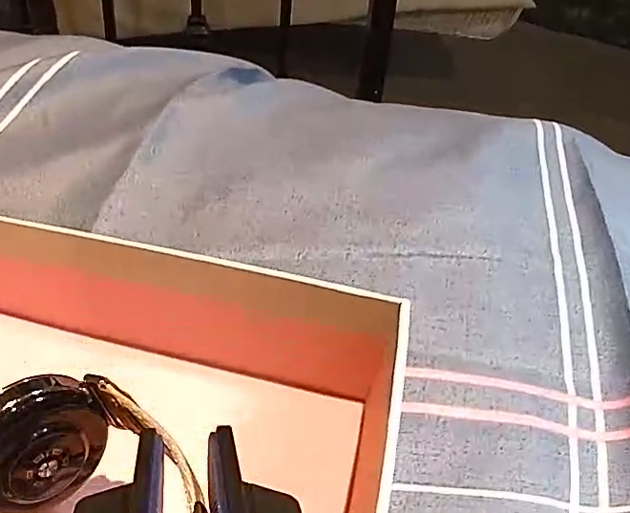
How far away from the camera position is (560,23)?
6.590ft

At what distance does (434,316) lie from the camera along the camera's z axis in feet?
0.734

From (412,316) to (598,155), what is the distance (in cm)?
18.9

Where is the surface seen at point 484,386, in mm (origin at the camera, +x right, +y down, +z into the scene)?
(63, 45, 203)

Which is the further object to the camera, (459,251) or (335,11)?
(335,11)

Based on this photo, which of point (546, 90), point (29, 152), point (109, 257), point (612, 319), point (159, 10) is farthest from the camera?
point (546, 90)

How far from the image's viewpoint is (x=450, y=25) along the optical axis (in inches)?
46.97

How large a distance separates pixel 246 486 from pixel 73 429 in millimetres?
52

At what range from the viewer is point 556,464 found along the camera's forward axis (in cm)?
18.3

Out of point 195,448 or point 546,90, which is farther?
point 546,90

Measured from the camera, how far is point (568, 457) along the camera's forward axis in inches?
7.30

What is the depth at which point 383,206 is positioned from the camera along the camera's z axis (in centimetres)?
26.5

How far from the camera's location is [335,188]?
0.885ft

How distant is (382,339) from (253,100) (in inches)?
7.41

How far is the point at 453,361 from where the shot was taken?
0.210 m

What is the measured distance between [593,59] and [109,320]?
218.8 centimetres

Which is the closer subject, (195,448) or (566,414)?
(195,448)

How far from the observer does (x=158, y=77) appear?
326mm

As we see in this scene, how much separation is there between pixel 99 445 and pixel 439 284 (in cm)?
15.1

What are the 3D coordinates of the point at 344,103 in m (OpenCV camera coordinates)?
(0.020, -0.091, 0.345)

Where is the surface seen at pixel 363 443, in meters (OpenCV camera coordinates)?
(0.016, 0.056, 0.174)

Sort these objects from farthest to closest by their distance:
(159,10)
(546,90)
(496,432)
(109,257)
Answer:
(546,90), (159,10), (496,432), (109,257)

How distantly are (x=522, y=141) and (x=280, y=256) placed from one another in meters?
0.172
